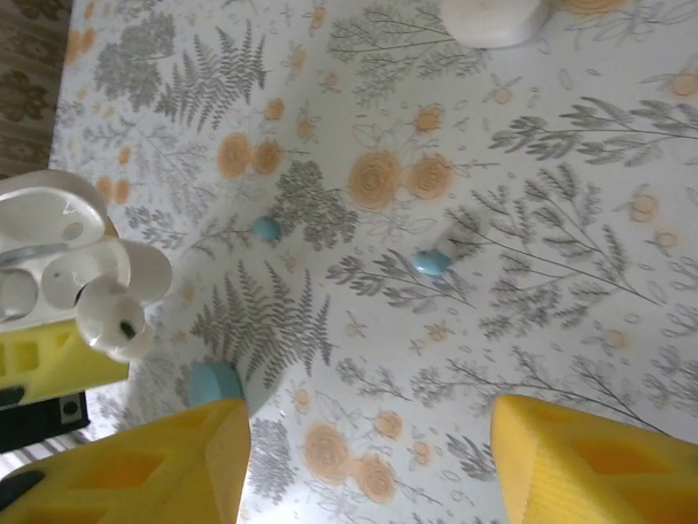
Euclidean distance to the closed white case located at (494, 7) from fingertips ... 23.6 cm
side shift to align with the light blue case located at (214, 379) ... left 11.8 cm
the white charging case located at (46, 261) lateral position vs fingertips ... left 9.2 cm
axial distance tip to the white charging case located at (46, 261) ... 4.5 cm
the light blue case located at (214, 379) approach depth from the jaw tips ... 20.4 cm
